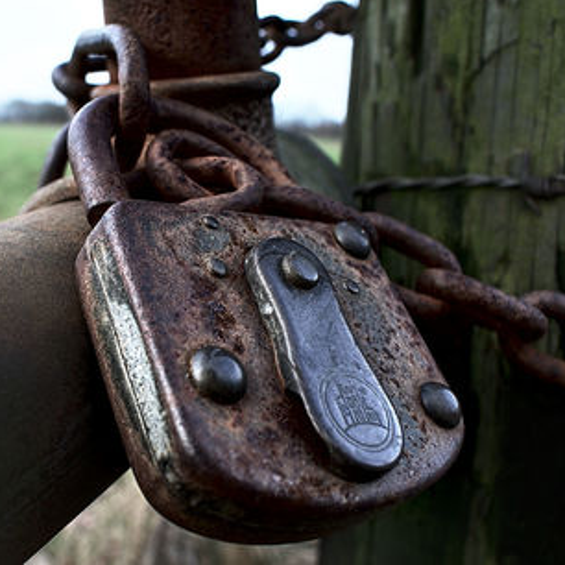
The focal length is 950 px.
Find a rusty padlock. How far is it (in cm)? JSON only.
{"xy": [255, 359], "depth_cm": 17.4}
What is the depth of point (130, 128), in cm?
20.6
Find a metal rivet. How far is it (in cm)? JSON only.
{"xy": [218, 375], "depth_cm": 16.3}
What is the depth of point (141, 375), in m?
0.16
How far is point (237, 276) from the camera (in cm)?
18.4
